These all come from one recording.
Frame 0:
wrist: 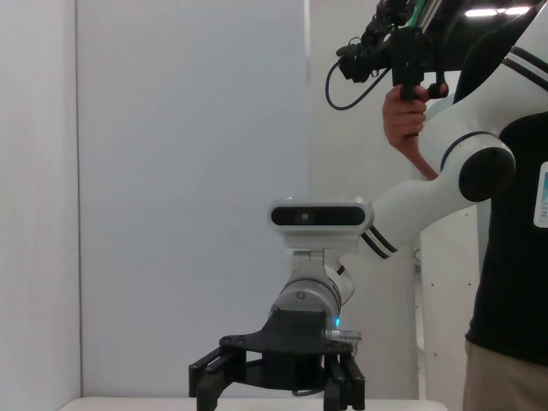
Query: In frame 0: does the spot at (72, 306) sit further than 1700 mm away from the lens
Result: no
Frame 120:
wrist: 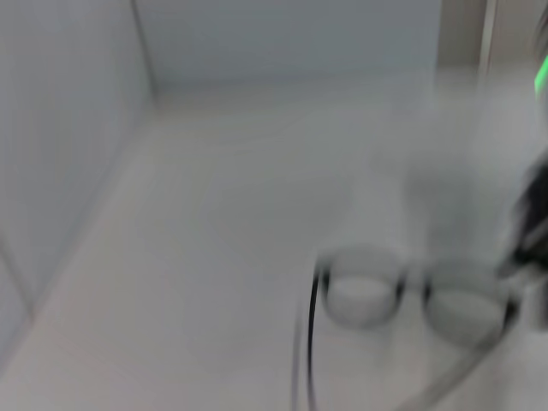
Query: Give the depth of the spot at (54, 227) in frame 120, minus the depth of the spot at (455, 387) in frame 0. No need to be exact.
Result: -1236 mm
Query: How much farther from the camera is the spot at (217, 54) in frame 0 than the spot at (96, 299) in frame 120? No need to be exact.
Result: 361 mm
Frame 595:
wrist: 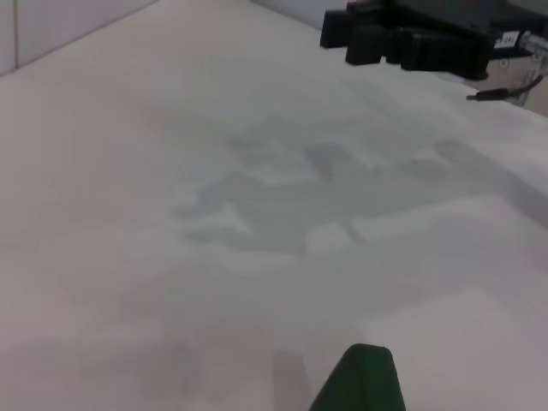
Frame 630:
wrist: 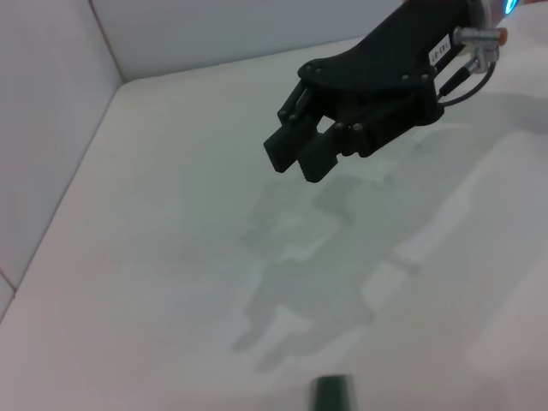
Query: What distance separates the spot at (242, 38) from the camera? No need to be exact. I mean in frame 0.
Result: about 838 mm
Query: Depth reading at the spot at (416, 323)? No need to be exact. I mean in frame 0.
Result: about 1790 mm
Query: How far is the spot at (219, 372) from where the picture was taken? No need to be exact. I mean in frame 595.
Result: about 289 mm
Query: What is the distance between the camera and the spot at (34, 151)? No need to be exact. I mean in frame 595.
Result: about 384 mm
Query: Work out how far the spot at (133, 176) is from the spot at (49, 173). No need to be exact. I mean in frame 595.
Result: about 57 mm
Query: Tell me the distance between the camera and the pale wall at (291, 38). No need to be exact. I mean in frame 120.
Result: about 762 mm
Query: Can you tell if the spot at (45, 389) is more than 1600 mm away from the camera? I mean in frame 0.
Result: no
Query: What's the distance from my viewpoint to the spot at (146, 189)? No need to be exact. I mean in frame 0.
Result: about 843 mm
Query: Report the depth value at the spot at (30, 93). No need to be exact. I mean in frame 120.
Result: about 482 mm
